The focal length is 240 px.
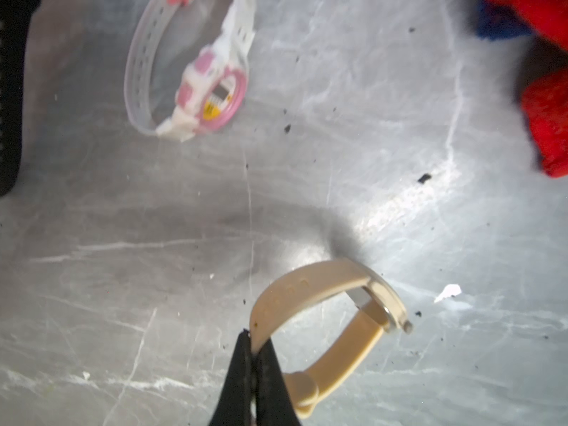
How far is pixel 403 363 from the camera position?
151 mm

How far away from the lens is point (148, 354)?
0.157 m

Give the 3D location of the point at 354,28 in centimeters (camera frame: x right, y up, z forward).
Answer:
(2.9, 7.2, 10.2)

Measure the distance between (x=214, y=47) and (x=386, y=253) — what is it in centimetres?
11.7

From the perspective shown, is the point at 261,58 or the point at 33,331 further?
the point at 33,331

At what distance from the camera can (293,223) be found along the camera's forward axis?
0.127m

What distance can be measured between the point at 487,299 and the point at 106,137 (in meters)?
0.214

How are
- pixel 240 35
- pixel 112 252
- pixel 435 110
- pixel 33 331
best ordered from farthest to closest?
pixel 33 331 → pixel 112 252 → pixel 435 110 → pixel 240 35

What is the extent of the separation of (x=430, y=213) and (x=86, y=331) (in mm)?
224

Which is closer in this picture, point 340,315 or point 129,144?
point 129,144

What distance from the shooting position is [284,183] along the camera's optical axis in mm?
121

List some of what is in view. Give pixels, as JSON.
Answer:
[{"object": "cream watch", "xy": [313, 283]}]

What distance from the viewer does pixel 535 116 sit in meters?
0.110

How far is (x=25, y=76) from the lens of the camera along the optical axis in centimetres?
10.7

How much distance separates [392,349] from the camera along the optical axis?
0.148 metres

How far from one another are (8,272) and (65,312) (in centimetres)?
4.6

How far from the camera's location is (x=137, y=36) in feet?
0.332

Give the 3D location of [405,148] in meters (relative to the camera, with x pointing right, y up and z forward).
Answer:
(0.054, 0.028, 0.116)
